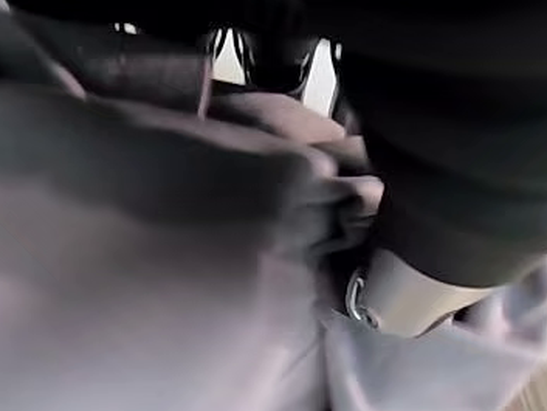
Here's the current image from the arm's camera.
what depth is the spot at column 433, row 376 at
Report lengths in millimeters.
95 millimeters
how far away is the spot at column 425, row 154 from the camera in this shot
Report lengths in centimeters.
6.2 centimeters
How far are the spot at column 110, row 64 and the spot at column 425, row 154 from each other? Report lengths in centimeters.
6.0 centimeters
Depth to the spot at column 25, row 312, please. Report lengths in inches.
3.1 inches
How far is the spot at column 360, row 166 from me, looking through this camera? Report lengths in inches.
4.1 inches
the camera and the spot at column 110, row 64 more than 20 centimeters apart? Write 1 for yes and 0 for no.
0
